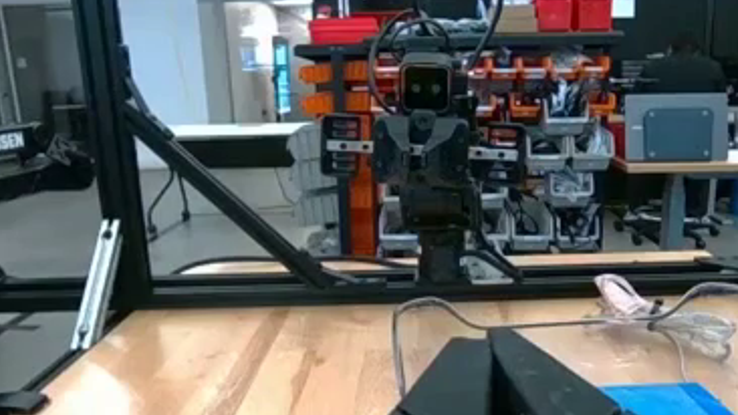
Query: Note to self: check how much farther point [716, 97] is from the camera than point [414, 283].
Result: 135.7 cm
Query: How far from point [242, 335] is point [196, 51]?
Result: 465.9 cm
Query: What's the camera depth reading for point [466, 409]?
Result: 7.4 cm
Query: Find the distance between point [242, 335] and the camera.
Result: 67.4 cm
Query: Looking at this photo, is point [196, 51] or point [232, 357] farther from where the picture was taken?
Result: point [196, 51]
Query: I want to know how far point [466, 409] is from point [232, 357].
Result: 57.9 cm
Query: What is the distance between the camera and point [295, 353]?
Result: 62.6 cm
